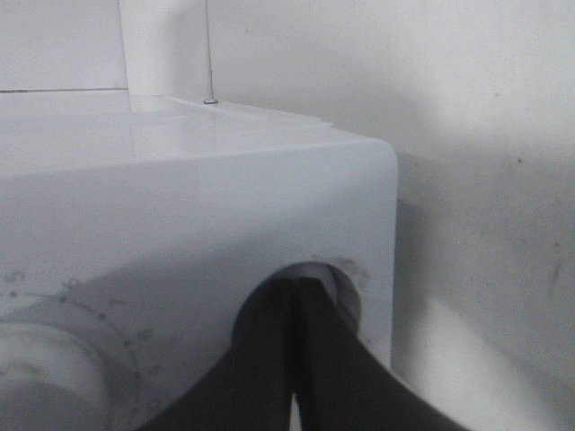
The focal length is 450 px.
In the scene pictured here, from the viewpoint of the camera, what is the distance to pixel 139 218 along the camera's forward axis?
0.298 feet

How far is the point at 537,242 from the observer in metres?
0.10

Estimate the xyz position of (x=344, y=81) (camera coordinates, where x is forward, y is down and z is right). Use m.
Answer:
(0.165, -0.043, 0.021)

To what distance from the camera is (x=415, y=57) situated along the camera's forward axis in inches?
5.05

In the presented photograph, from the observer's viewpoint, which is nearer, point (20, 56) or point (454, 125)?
point (454, 125)

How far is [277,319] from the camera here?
9.5 centimetres

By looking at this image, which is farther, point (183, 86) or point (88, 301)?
point (183, 86)

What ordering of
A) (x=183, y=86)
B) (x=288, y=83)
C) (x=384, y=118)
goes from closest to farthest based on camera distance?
(x=384, y=118), (x=288, y=83), (x=183, y=86)

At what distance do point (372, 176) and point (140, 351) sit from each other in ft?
0.22

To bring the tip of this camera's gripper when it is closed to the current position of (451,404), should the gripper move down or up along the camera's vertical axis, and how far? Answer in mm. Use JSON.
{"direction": "down", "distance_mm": 28}

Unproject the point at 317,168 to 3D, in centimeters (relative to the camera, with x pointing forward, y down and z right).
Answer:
(10.5, -0.7, 0.7)

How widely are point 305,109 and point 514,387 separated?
0.427 feet

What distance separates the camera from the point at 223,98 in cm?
31.3

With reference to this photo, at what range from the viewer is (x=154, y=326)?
0.317ft

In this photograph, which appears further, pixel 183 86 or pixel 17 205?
pixel 183 86

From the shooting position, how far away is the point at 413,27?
128mm

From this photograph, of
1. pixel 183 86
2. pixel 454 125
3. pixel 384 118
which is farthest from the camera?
pixel 183 86

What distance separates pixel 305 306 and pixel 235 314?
16 mm

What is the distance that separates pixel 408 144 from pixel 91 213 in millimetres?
91

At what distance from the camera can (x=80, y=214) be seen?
0.283ft

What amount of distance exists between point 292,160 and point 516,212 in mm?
52

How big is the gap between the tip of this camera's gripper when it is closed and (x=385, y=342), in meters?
0.03

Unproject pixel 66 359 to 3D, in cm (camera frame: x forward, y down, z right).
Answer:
(8.1, 2.9, -3.9)

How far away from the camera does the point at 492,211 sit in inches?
4.30

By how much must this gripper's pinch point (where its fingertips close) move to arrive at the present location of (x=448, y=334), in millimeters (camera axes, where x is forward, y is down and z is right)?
(8, 7, 46)

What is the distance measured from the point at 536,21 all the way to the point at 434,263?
67 mm

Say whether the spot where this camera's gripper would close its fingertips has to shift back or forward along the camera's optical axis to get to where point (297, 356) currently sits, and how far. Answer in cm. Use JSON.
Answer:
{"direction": "back", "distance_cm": 2.2}
